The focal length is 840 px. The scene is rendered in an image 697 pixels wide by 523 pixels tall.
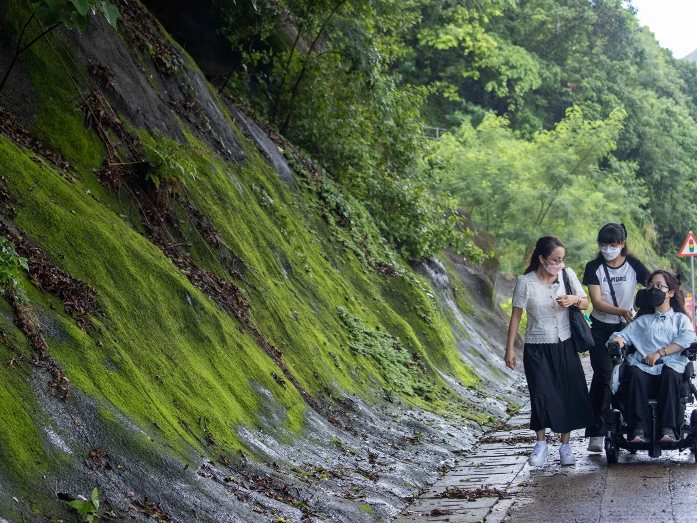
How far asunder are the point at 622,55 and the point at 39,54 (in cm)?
4747

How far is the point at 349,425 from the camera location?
8.38m

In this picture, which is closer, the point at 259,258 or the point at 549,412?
the point at 549,412

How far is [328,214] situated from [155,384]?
8.68m

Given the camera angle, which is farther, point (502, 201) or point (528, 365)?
point (502, 201)

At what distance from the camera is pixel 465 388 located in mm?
13079

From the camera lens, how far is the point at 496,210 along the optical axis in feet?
99.0

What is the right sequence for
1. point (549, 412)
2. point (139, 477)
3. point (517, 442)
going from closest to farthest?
point (139, 477), point (549, 412), point (517, 442)

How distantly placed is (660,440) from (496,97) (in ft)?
130

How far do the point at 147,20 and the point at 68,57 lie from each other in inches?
133

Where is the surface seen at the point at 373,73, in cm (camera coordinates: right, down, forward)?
(47, -344, 1531)

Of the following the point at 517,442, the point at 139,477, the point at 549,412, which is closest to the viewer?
the point at 139,477

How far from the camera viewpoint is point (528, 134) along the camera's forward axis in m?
43.6

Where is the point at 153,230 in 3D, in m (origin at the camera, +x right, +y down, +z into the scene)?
(-1.99, -0.32, 8.58)

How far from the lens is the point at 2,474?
4053 millimetres

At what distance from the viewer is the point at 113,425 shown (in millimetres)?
5006

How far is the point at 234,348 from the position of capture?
7582 millimetres

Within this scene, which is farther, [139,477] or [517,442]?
[517,442]

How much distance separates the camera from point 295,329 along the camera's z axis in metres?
9.61

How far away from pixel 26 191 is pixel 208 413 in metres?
2.21

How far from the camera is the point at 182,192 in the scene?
9362mm

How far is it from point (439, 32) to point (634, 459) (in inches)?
1359

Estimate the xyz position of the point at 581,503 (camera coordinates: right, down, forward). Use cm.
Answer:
(171, 178, 613)
